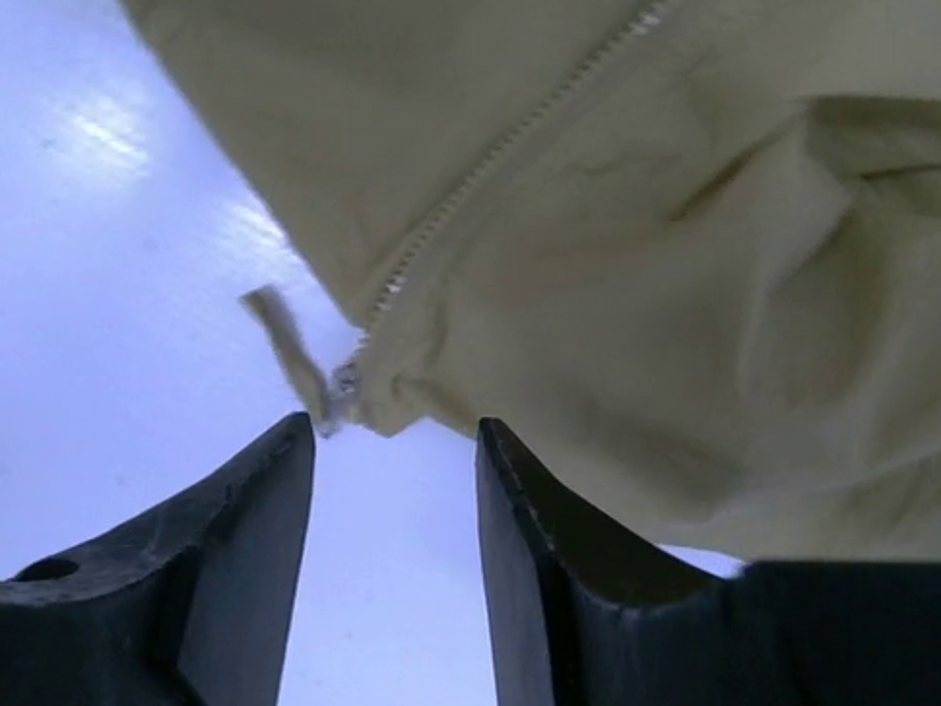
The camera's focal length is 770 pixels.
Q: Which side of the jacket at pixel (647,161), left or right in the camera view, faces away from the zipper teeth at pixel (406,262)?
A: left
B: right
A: B
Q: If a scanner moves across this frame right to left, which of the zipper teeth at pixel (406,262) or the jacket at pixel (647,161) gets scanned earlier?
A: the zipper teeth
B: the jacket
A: B
